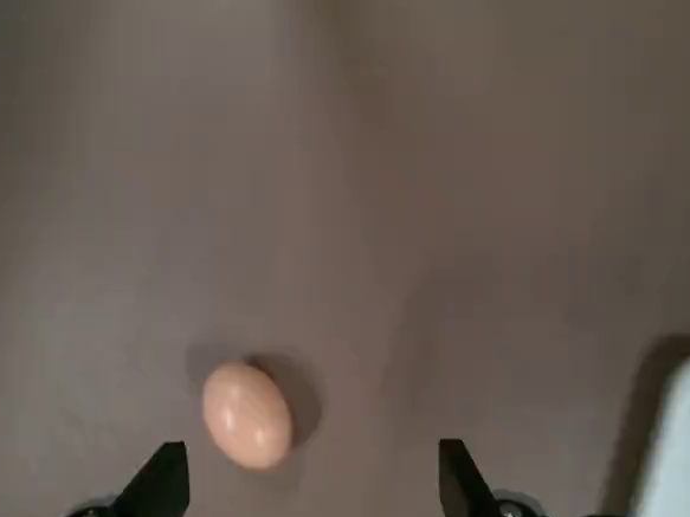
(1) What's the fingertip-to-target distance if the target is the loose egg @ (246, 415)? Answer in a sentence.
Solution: The loose egg @ (246, 415) sits 90 mm from the gripper's fingertips.
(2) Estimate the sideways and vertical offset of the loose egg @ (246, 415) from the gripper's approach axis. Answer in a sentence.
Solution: The in-plane displacement from the gripper axis to the loose egg @ (246, 415) amounts to 41 mm to the left and 21 mm down.
